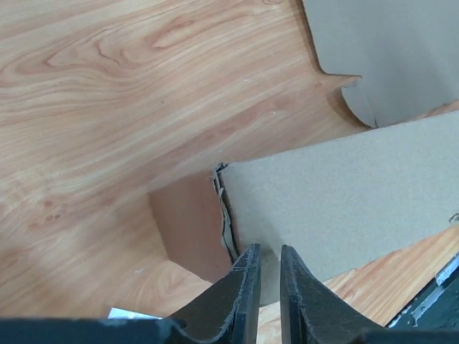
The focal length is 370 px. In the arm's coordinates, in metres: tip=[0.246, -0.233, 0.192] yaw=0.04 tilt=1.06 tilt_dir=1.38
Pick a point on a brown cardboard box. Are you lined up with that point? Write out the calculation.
Brown cardboard box: at (347, 197)
Going straight down, the gripper lands at: (185, 251)
Error right in the image ≈ 0.043 m
Error up in the image ≈ 0.026 m
Image right, in the arm's axes = (cos(yaw), sin(yaw)) = (cos(0.04), sin(0.04)) = (0.999, 0.040)
Image up, in the arm's axes = (-sin(yaw), cos(yaw)) = (-0.040, 0.999)
Move = error right · image right + error up · image up = 0.043 · (0.999, 0.040) + 0.026 · (-0.040, 0.999) = (0.042, 0.028) m
Goal = tip + move = (0.246, -0.233) + (0.042, 0.028) = (0.288, -0.205) m
Length of the move = √(0.042² + 0.028²) = 0.050 m
Lined up (within 0.02 m)? 0.050 ≥ 0.02, so no
